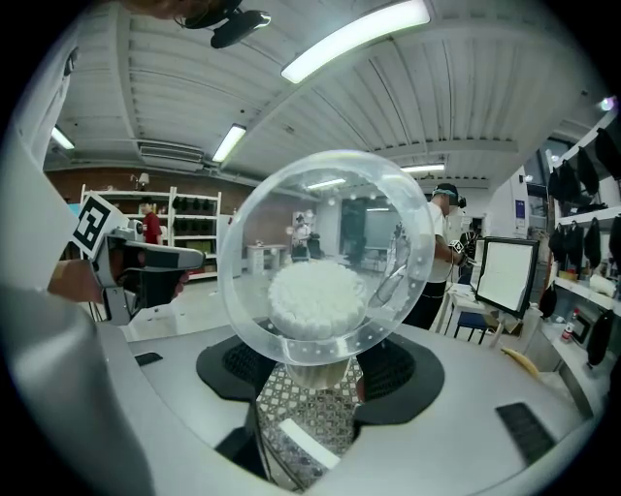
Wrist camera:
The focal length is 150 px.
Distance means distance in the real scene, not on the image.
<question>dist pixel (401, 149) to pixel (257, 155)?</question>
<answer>9.6 feet.</answer>
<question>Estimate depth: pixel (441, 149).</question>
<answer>5.7 feet.</answer>
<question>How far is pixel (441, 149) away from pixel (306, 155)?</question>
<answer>8.6 feet.</answer>
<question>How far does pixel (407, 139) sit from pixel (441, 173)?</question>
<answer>5.7 feet.</answer>
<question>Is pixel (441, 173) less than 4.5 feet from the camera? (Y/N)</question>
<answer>N.</answer>
